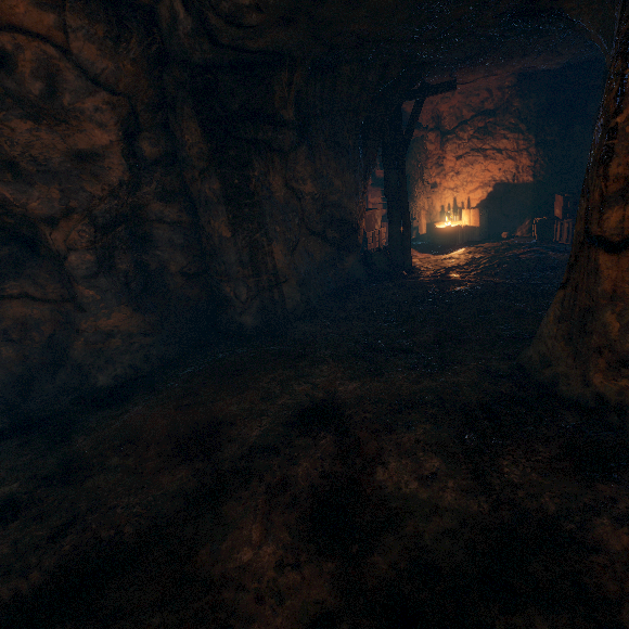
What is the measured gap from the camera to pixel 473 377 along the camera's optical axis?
4.09 meters

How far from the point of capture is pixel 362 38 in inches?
219

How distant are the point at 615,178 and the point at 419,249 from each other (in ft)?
31.5

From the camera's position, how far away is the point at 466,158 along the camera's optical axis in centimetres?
1192

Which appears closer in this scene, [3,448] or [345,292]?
[3,448]

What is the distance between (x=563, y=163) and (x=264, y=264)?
9.76 m

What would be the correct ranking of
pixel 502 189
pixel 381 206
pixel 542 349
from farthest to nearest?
pixel 381 206, pixel 502 189, pixel 542 349

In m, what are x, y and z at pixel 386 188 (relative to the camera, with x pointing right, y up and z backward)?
(1.82, 3.16, -8.75)

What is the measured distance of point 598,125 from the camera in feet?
9.35

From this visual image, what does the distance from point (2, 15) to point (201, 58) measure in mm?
2229

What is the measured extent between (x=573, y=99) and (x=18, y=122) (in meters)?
12.8

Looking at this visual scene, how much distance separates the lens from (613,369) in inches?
115

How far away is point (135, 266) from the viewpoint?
256 inches

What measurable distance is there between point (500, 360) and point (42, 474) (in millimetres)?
5433

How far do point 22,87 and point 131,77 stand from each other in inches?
53.8

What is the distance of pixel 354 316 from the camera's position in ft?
22.2

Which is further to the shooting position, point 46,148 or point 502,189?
point 502,189

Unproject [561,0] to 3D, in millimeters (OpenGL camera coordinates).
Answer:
(3275, 4153, -4620)

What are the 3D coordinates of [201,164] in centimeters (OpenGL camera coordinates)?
(-193, 256, -603)

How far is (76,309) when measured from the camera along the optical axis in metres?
5.81

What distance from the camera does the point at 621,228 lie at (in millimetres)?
2605

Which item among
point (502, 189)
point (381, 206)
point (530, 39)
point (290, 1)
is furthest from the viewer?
point (381, 206)

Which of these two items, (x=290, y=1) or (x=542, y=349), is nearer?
(x=542, y=349)
